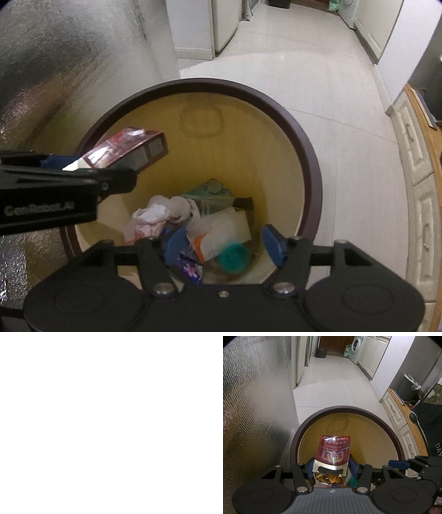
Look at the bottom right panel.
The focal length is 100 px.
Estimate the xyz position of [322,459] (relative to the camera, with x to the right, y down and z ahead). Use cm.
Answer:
(-1.3, 3.3, 13.9)

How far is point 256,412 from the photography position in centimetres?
13.5

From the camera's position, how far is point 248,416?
11.5cm

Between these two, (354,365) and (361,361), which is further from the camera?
(354,365)

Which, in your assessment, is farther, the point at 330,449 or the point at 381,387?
the point at 381,387

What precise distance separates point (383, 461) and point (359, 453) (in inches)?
4.79

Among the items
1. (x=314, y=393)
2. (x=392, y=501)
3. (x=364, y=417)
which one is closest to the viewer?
(x=392, y=501)

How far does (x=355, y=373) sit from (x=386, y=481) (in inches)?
75.85

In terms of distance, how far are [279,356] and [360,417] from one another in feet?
0.90

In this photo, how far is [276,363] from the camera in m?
0.17

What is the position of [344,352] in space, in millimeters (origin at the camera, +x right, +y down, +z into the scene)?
(332, -2371, 2191)

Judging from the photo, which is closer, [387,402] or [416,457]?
[416,457]

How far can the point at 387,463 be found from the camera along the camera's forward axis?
24.2 cm

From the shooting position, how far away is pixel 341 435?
1.075 feet

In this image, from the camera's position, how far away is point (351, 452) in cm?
39.5

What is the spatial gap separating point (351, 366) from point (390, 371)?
114.1 cm

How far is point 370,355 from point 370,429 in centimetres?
179.5

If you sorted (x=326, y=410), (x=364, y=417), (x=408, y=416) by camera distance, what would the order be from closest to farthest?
1. (x=326, y=410)
2. (x=364, y=417)
3. (x=408, y=416)

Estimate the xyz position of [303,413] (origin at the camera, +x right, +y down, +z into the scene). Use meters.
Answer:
(-0.253, -0.197, 0.870)

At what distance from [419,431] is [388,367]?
2.788 ft

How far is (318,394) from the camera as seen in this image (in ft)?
3.42

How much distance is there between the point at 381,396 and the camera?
3.759 ft

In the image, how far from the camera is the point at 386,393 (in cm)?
106.4
